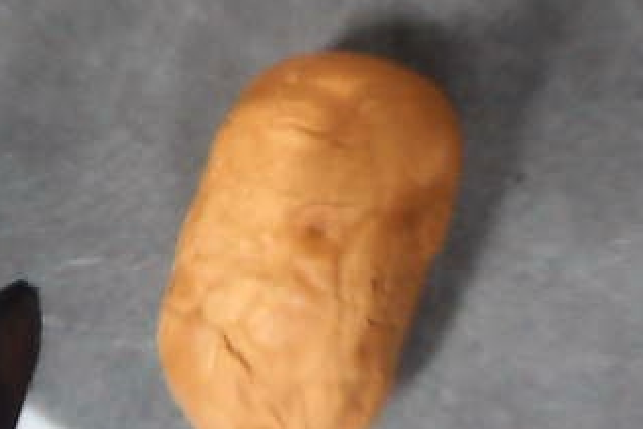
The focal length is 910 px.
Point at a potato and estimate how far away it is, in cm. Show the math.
Pixel: (312, 234)
Edges: (187, 220), (416, 300)
Span in the image = sqrt((416 - 187)^2 + (300 - 220)^2) = 243 px
Actual span: about 4.9 cm
Distance from the camera = focal length * actual span / span in the image = 910 * 4.9 / 243 = 18.3 cm
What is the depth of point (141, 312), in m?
0.234
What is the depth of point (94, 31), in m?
0.231
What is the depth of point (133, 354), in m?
0.235
